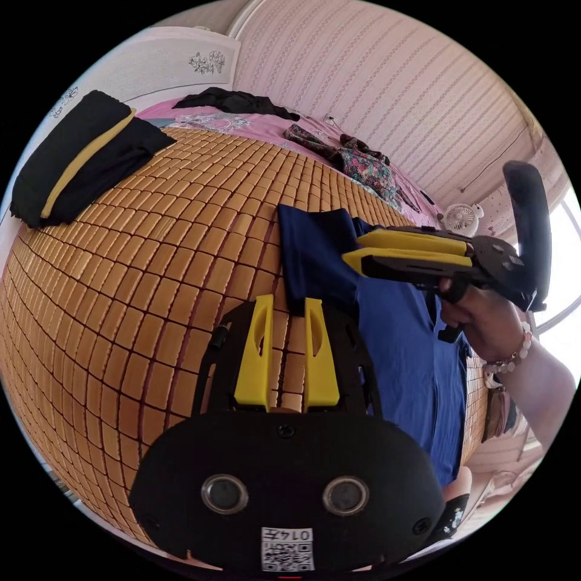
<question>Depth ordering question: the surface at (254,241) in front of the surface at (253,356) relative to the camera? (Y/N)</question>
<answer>N</answer>
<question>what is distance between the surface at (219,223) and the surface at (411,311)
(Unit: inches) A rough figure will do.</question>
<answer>13</answer>
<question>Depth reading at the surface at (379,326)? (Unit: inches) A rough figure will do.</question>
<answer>8</answer>
